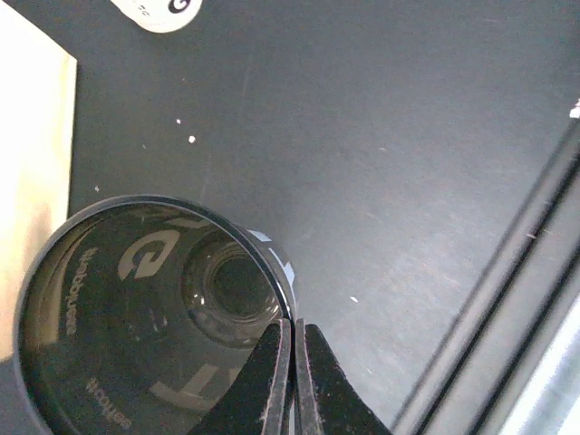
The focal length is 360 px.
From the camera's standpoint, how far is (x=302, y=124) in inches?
10.06

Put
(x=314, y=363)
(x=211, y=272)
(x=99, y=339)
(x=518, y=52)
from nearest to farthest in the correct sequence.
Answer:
1. (x=314, y=363)
2. (x=99, y=339)
3. (x=211, y=272)
4. (x=518, y=52)

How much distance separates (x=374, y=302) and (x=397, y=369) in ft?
0.153

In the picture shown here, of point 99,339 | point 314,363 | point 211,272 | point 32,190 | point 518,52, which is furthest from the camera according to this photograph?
point 518,52

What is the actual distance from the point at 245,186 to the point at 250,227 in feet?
0.099

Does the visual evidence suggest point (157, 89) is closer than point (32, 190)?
No

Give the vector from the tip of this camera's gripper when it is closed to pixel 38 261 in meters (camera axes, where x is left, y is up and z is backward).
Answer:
(0.078, 0.020, -0.012)

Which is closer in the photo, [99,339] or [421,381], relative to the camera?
[99,339]

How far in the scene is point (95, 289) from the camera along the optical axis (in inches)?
5.33

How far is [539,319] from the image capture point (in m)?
0.233

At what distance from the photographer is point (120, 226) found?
0.132 metres

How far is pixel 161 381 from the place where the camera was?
0.463ft

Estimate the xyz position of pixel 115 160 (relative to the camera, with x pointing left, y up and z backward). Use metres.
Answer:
(0.131, 0.044, -0.262)

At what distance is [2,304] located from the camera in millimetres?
205

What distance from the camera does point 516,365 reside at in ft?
0.759

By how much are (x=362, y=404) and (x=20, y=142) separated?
248mm

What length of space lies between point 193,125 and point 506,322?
25.7cm

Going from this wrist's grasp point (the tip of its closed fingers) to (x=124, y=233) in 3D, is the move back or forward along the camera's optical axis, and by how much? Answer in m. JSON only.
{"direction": "forward", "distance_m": 0.040}

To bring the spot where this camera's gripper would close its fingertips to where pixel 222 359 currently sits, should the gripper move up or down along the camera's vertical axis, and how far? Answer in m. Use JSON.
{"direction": "down", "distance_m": 0.030}

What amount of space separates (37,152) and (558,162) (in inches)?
13.73

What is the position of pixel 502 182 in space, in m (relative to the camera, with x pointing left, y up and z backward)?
(-0.145, 0.026, -0.242)

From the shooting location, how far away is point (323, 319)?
0.242 m

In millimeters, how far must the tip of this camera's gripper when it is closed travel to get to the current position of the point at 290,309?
9

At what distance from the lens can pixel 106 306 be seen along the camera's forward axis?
5.52 inches

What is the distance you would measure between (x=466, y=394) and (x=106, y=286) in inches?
8.98

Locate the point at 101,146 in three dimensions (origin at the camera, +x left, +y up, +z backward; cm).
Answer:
(14.2, 5.5, -26.4)
